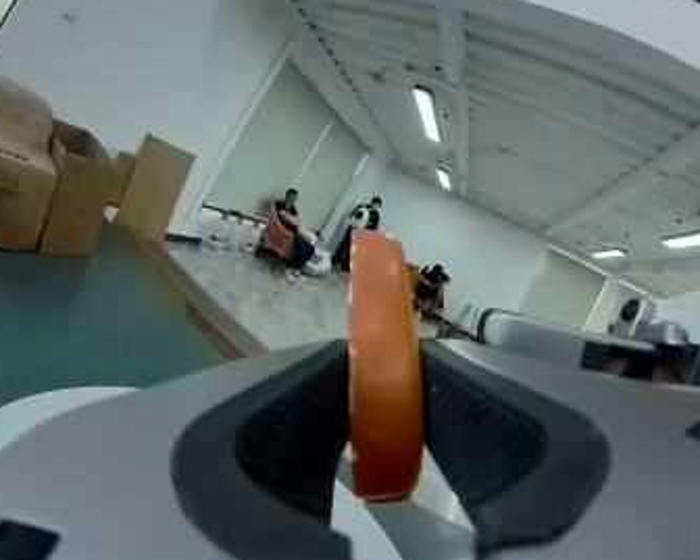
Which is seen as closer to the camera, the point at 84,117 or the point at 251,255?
the point at 84,117

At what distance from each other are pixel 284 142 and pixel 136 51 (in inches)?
90.28

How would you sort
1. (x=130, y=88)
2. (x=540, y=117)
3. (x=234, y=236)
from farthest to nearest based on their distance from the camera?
(x=234, y=236) > (x=540, y=117) > (x=130, y=88)

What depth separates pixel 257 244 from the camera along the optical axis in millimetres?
4117

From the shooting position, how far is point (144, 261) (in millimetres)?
2088

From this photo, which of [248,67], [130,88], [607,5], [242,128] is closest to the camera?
[607,5]

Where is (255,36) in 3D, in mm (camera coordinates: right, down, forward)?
(-1018, -2370, 2467)

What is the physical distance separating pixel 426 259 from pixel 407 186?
160.0cm

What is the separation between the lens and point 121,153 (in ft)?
7.11

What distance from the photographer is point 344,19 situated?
2.34 metres

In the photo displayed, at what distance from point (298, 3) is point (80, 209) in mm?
2817

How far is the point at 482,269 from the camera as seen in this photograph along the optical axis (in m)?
5.97

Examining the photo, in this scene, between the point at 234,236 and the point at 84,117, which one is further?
the point at 234,236

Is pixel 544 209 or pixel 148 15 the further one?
pixel 544 209

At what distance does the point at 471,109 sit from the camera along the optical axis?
9.249ft

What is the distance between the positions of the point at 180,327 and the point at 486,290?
5548 millimetres

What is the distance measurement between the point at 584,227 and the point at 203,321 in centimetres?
527.3

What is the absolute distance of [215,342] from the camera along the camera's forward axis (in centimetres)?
186.0

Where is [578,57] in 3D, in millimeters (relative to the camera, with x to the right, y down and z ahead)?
(1496, -1354, 1381)

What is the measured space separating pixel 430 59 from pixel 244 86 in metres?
1.94

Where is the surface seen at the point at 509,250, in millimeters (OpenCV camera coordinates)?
(3148, -468, 5821)

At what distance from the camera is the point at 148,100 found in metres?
2.12

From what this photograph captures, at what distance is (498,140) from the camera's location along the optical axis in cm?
316.7
